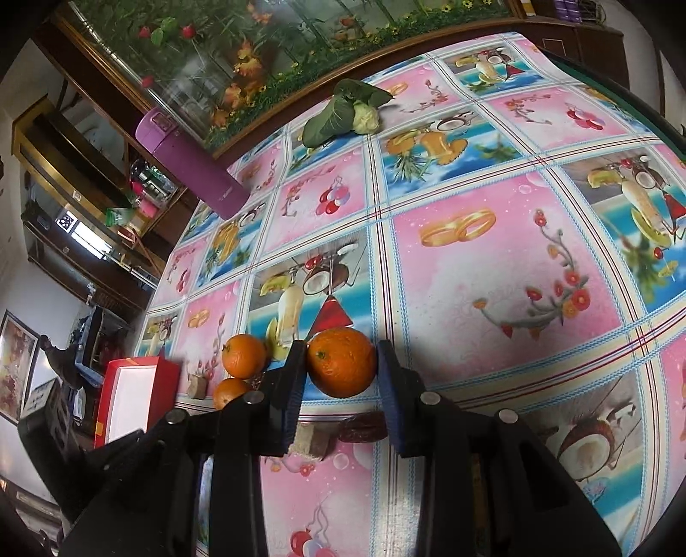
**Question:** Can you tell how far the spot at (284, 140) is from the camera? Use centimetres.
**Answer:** 42.3

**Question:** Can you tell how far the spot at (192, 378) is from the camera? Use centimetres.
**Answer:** 21.3

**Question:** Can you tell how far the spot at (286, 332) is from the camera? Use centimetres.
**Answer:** 19.7

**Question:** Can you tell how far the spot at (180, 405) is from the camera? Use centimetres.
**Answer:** 22.5

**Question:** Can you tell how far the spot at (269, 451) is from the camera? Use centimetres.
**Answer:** 6.3

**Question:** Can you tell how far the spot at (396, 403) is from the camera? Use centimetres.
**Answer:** 7.5

